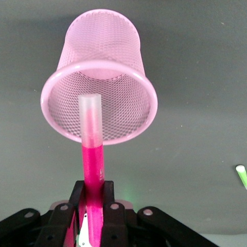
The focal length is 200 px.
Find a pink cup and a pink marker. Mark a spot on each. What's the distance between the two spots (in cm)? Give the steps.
Pink cup: at (101, 41), depth ~ 15.2 cm
Pink marker: at (92, 154), depth ~ 13.8 cm
Offset across the image ~ 8.4 cm
Depth offset = 15.2 - 13.8 = 1.4 cm
Total distance = sqrt(offset across the image**2 + depth offset**2) = sqrt(8.4**2 + 1.4**2) = 8.5 cm
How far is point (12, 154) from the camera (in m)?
0.386
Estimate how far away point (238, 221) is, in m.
0.719
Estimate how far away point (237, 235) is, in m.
0.891
